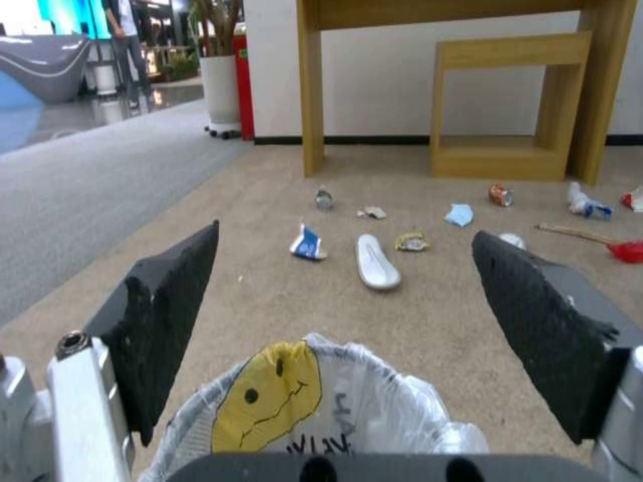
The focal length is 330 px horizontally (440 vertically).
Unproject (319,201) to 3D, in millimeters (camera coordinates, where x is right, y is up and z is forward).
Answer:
(-10, 133, 1368)

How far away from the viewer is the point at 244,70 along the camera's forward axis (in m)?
2.412

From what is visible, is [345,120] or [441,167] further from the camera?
[345,120]

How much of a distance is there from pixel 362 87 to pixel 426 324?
5.348 feet

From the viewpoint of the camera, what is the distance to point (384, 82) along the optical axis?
2.115 metres

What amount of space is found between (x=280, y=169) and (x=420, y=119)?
945 millimetres

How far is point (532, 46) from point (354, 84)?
104.6cm

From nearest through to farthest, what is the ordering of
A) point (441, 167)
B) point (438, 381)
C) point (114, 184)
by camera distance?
point (438, 381) → point (441, 167) → point (114, 184)

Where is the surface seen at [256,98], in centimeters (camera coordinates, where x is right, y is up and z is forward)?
(-46.3, 76.9, 231.4)

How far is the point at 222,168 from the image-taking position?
2.000 m

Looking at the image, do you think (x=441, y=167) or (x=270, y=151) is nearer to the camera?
(x=441, y=167)

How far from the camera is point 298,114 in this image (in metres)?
2.283

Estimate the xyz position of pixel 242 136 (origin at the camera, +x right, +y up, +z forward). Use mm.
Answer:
(-628, 628, 2565)

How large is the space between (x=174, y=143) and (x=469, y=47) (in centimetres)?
221.5

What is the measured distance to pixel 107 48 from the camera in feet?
19.978

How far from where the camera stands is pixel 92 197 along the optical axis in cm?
170.4

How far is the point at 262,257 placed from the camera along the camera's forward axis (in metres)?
1.113

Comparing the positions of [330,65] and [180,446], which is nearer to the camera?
[180,446]

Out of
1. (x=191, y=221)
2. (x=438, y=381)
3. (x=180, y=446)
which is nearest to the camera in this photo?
(x=180, y=446)

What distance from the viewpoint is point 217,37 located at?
257.0 centimetres

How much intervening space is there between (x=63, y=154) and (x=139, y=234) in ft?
6.309

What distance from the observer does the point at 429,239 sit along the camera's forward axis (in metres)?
1.139

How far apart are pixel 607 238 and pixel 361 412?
45.36 inches
